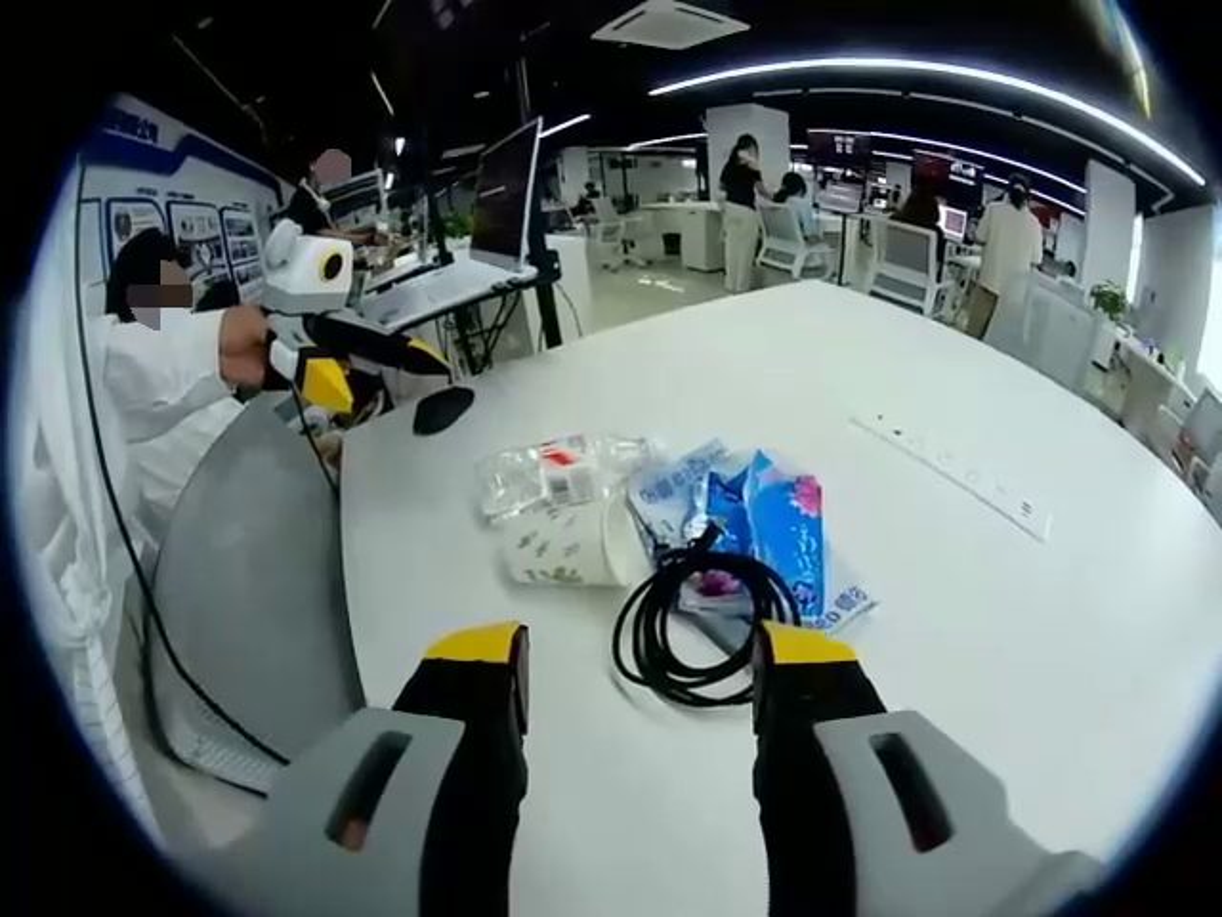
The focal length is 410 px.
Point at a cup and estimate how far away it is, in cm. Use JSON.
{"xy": [587, 543], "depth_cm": 25.6}
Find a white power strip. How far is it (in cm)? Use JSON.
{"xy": [951, 467], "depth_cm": 35.9}
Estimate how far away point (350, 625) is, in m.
0.263
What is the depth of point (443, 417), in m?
0.502
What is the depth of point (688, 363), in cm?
59.0
